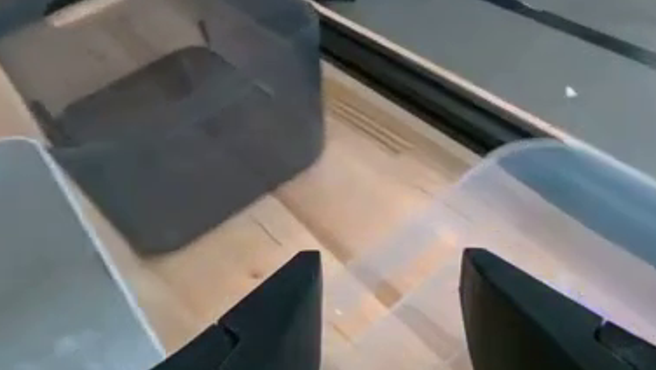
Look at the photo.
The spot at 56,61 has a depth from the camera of 37 centimetres.
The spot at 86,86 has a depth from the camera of 39 centimetres.
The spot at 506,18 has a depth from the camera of 189 centimetres.
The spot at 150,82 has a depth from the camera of 40 centimetres.
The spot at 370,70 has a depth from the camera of 35 centimetres.
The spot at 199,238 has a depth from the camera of 29 centimetres.
